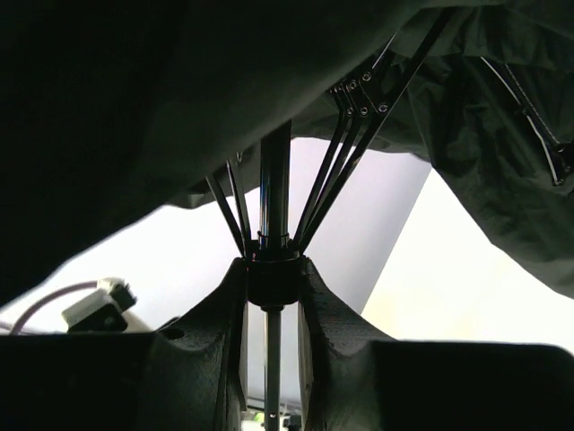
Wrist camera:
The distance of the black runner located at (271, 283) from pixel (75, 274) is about 78 cm.
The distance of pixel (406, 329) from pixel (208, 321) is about 58 cm.
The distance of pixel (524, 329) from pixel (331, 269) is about 45 cm.
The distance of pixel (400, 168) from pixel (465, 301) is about 33 cm.
